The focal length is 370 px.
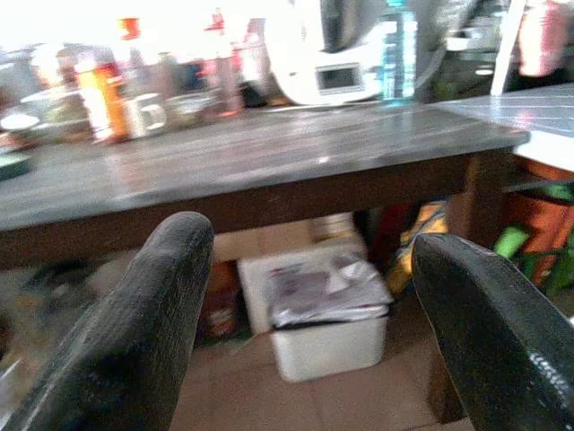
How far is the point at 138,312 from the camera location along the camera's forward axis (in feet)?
0.200

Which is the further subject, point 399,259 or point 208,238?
point 399,259

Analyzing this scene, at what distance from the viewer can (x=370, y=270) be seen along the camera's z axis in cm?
101.1

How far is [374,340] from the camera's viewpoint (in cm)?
101.2

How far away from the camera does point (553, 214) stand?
3.334 ft

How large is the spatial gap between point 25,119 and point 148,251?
1019 millimetres

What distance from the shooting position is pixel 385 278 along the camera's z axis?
3.846 feet

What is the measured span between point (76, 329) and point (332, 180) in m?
0.487

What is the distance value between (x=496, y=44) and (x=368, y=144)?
59.5 cm

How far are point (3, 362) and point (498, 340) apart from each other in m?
1.365

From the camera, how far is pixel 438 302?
9.1 cm

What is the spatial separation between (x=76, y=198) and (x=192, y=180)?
0.546 ft

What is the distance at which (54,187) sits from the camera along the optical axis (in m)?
0.580

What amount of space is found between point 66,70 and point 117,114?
1.022 ft

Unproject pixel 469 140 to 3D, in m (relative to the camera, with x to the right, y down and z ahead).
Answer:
(0.277, -0.111, 0.561)

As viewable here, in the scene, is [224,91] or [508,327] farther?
[224,91]

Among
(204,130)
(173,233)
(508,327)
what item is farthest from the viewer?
(204,130)

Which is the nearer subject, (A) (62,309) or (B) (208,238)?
(B) (208,238)

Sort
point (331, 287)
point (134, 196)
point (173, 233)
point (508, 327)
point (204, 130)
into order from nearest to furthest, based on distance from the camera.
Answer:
point (508, 327), point (173, 233), point (134, 196), point (204, 130), point (331, 287)

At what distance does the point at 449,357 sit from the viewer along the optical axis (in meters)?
0.083

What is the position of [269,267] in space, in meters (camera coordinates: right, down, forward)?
(-0.062, 0.163, 1.097)

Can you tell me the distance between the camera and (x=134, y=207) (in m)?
0.496

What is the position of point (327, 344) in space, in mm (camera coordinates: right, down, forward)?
(103, 359, 992)
